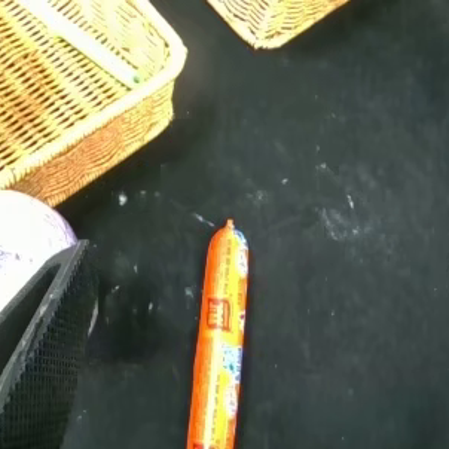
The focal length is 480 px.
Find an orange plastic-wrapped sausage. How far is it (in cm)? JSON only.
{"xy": [216, 393], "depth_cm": 29.3}
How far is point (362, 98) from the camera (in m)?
0.417
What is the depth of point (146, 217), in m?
0.343
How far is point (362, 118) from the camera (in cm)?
41.1
